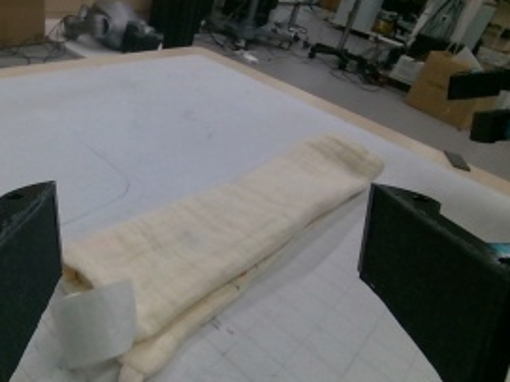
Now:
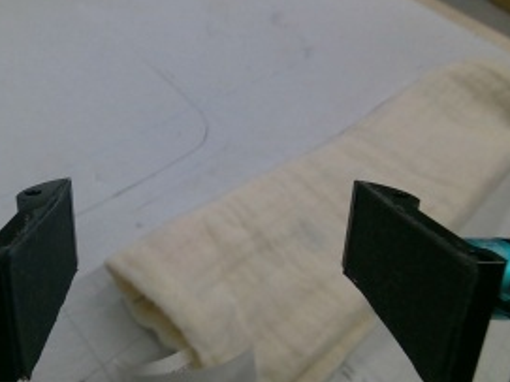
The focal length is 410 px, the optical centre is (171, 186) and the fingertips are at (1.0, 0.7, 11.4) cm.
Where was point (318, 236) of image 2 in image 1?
[195, 239]
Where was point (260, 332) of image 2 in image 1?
[150, 293]
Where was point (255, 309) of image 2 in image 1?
[147, 281]
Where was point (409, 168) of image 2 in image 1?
[265, 198]
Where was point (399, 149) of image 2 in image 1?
[261, 189]
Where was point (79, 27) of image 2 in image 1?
[38, 124]
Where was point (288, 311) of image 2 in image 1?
[169, 280]
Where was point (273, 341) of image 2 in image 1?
[158, 297]
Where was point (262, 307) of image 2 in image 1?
[152, 279]
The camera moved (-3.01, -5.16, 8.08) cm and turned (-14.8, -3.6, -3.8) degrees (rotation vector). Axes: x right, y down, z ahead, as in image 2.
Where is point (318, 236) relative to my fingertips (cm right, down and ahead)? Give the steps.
Same point in image 1: (195, 239)
Lens distortion: small
Without the rotation = (195, 239) rotated by (14.8, 3.6, 3.8) degrees = (221, 135)
Shift in y = 135 - 236 = -101 px
Pixels from centre = 135 - 186 = -51 px
Depth = (focal length * move down - pixels from centre * move ahead) / shift = (410 * (-5.16) - (-51) * 8.08) / (-101) = (-2115.6 - (-412.08)) / (-101) = -1703.52 / (-101) = 16.9 cm
Right of the camera = (x - centre x) * depth / focal length = (318 - 171) * 16.9 / 410 = 6.1 cm
Down from the camera = (y - centre y) * depth / focal length = (236 - 186) * 16.9 / 410 = 2.1 cm
Offset = (right, down, depth) - fingertips = (6.1, 2.1, 16.9) - (1.0, 0.7, 11.4) = (5.1, 1.4, 5.5) cm
If I closed now, would that point be between the fingertips? no
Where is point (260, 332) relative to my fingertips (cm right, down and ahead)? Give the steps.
Same point in image 1: (150, 293)
Lens distortion: small
Without the rotation = (150, 293) rotated by (14.8, 3.6, 3.8) degrees = (173, 184)
Shift in y = 184 - 332 = -148 px
Pixels from centre = 184 - 186 = -2 px
Depth = (focal length * move down - pixels from centre * move ahead) / shift = (410 * (-5.16) - (-2) * 8.08) / (-148) = (-2115.6 - (-16.16)) / (-148) = -2099.44 / (-148) = 14.2 cm
Right of the camera = (x - centre x) * depth / focal length = (260 - 171) * 14.2 / 410 = 3.1 cm
Down from the camera = (y - centre y) * depth / focal length = (332 - 186) * 14.2 / 410 = 5.1 cm
Offset = (right, down, depth) - fingertips = (3.1, 5.1, 14.2) - (1.0, 0.7, 11.4) = (2.1, 4.4, 2.8) cm
If I closed now, would that point be between the fingertips? no
